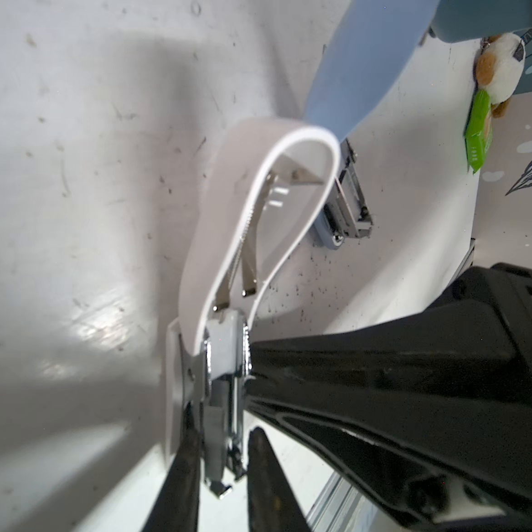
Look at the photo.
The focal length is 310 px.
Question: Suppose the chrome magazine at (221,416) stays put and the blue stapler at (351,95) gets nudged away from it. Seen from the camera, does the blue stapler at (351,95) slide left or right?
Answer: right

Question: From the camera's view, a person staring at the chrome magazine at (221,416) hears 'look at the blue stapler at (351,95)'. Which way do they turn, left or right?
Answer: right

